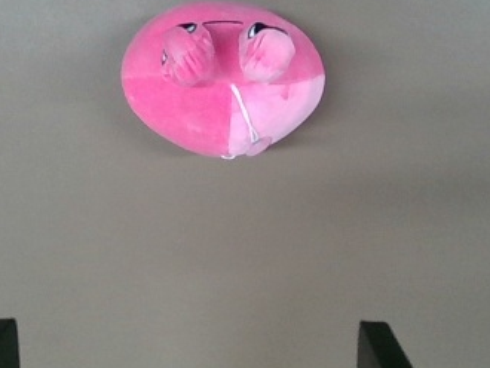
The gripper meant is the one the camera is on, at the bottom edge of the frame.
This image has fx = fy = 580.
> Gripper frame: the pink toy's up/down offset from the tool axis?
up 86 millimeters
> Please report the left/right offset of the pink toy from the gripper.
right 8 millimeters
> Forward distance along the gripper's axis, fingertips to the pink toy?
330 millimeters
